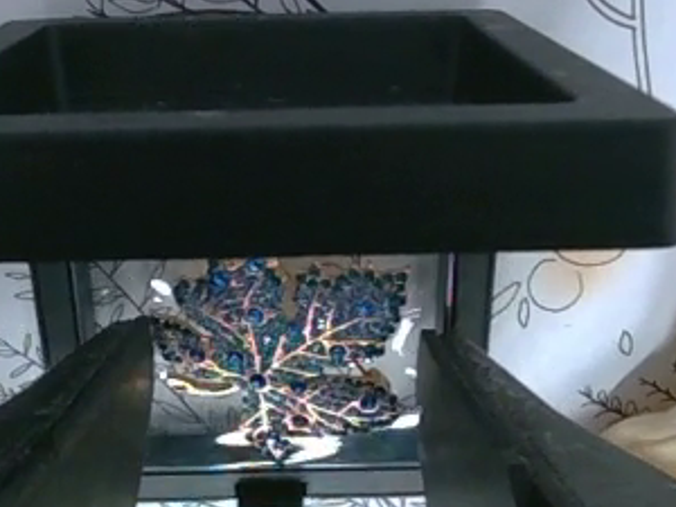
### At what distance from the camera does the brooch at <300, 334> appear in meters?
about 0.149 metres

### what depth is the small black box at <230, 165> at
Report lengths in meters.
about 0.077 metres

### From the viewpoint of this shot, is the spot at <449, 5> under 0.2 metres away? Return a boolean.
true

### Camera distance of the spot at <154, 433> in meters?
about 0.157 metres

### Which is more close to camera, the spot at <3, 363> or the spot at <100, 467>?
the spot at <100, 467>

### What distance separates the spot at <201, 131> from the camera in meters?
about 0.077 metres

